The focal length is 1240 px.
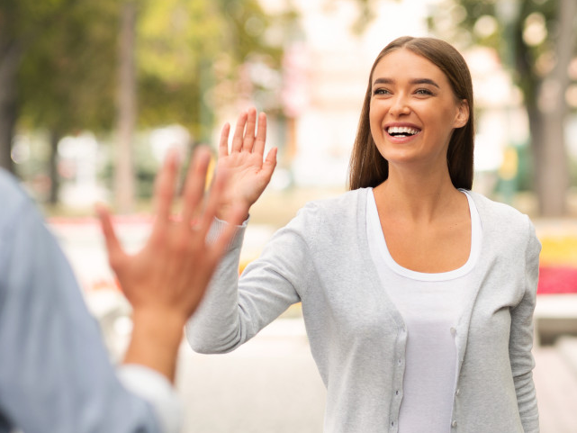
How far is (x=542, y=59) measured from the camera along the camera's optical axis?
1342 inches

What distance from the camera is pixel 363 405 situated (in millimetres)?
2944

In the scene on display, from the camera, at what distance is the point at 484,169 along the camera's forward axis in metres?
38.3

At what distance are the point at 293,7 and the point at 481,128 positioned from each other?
61.5ft

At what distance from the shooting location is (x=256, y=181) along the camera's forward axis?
2.56 meters

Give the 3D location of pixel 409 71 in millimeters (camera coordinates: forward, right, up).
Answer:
(3219, 314, 377)

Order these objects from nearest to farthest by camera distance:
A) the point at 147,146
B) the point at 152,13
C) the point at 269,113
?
the point at 152,13 < the point at 269,113 < the point at 147,146

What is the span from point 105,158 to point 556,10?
3718cm

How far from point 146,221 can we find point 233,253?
23.0 metres

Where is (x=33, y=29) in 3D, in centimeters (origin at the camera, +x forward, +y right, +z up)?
(3706, -764, 561)

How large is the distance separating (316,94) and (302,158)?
208 inches

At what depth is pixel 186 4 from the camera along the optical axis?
28135 mm

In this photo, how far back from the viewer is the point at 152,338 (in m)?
1.66

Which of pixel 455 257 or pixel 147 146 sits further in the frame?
pixel 147 146

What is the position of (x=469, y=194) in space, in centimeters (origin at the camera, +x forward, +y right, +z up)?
(334, 49, 6)

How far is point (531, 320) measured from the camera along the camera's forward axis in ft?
10.5

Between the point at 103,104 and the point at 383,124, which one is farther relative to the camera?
the point at 103,104

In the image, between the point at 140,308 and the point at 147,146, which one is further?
the point at 147,146

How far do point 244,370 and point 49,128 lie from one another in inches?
1347

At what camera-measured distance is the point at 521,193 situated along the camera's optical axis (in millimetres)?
48397

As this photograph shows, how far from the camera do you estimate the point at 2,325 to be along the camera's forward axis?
1.46m

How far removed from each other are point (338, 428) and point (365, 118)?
0.88 m

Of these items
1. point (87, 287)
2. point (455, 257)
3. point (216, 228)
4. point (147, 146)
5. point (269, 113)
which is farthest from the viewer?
point (147, 146)
